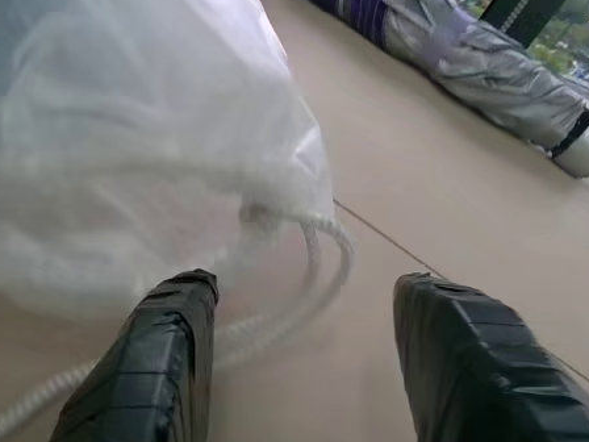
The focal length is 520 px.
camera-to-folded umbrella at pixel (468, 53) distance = 12 inches.
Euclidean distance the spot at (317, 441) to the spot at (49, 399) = 2 inches.
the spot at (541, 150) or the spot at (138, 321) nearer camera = The spot at (138, 321).
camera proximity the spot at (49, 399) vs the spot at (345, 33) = The spot at (49, 399).
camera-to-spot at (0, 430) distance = 3 inches.
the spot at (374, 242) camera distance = 7 inches.
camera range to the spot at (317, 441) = 4 inches.
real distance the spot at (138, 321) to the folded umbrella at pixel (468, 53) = 12 inches.
